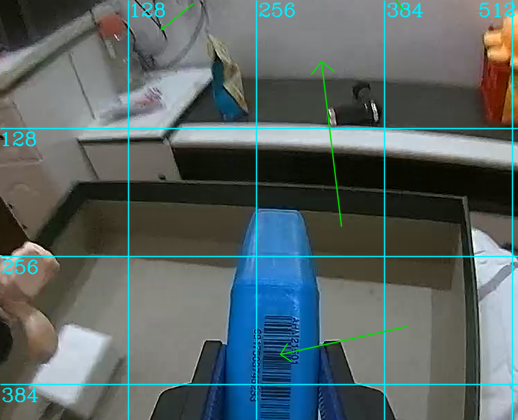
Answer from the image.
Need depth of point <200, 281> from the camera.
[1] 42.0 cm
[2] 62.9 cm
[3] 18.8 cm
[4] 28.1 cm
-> 4
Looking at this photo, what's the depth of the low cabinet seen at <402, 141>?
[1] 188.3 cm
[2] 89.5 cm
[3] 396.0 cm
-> 2
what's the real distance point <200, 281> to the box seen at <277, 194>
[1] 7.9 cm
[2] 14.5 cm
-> 1
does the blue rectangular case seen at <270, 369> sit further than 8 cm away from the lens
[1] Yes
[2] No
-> 1
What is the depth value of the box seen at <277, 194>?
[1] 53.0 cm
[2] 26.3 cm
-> 2
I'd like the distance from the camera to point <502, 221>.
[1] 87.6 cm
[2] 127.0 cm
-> 1
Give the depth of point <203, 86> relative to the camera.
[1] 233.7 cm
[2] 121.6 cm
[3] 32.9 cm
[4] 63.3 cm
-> 2
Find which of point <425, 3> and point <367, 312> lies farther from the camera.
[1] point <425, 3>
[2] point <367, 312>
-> 1
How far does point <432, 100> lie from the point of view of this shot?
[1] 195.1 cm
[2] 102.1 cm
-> 2
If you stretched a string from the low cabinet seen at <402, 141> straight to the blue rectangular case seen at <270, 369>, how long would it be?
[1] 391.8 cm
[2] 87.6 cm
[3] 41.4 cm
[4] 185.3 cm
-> 2
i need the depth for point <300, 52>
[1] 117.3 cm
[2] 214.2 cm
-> 1
